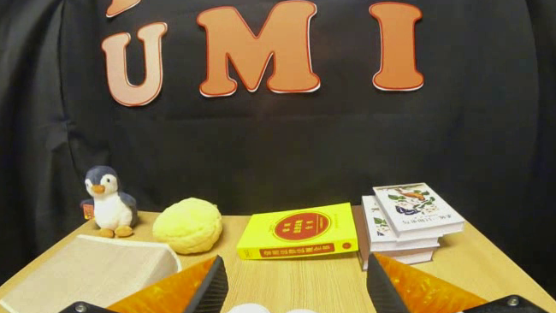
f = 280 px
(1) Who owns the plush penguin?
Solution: I can't tell from the photo who owns it.
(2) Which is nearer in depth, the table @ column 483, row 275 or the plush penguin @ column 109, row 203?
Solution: table
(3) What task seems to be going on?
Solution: It looks like a tabletop object-handling task, perhaps picking up or arranging items, but the exact goal isn't clear.
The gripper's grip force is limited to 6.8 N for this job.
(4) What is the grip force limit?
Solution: The grip force limit is 6.8 N.
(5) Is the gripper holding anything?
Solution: No, the gripper's fingers are open and don't appear to be holding anything.
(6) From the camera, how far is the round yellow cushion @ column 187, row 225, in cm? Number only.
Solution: 55.0
